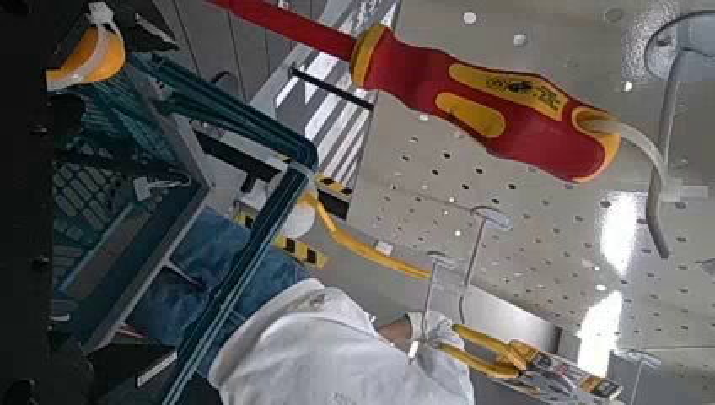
Do you see a screwdriver anywhere?
yes
What distance separates the point at 508,242 from the camera? Measure in cm.
36.7 centimeters
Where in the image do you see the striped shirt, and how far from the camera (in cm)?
striped shirt not found
